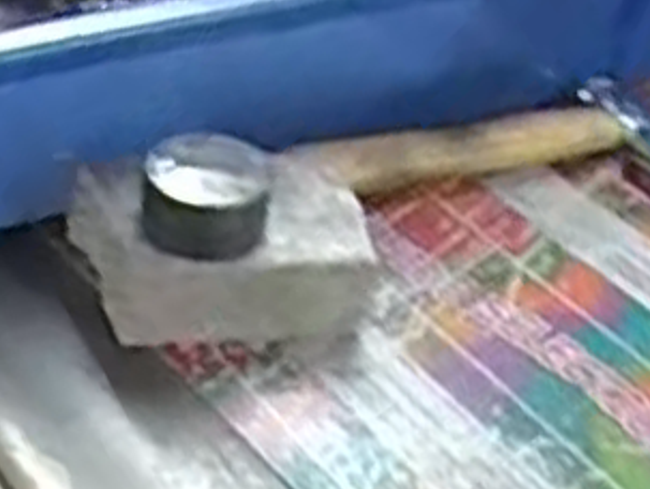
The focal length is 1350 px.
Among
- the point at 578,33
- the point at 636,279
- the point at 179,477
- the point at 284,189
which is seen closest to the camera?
the point at 179,477

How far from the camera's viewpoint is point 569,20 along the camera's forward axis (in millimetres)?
502

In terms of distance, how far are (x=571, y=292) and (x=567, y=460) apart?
7.7 cm

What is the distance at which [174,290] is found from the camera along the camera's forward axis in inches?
15.37

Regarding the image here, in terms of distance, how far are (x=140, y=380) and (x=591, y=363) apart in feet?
0.447

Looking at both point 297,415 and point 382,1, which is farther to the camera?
point 382,1

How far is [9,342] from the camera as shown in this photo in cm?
39.2

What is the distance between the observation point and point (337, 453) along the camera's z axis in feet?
1.240

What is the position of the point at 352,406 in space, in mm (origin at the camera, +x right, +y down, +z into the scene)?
(8, 46, 394)

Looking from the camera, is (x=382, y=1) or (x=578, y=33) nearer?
(x=382, y=1)

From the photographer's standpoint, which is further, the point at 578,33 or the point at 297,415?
the point at 578,33

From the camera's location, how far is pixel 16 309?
1.317 ft

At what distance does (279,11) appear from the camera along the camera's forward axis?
423 mm

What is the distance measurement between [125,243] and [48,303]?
34 millimetres

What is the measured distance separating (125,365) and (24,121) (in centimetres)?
7.9

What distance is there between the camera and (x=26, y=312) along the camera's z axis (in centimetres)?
40.1

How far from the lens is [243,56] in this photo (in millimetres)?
429

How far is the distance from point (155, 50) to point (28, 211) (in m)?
0.068

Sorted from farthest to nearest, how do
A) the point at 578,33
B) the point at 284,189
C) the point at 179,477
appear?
the point at 578,33, the point at 284,189, the point at 179,477

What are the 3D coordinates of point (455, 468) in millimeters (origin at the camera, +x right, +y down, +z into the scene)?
(35, 61, 381)

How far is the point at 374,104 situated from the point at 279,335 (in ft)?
0.373

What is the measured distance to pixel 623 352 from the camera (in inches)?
16.88

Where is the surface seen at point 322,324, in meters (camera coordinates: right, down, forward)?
(-0.001, 0.024, 0.412)
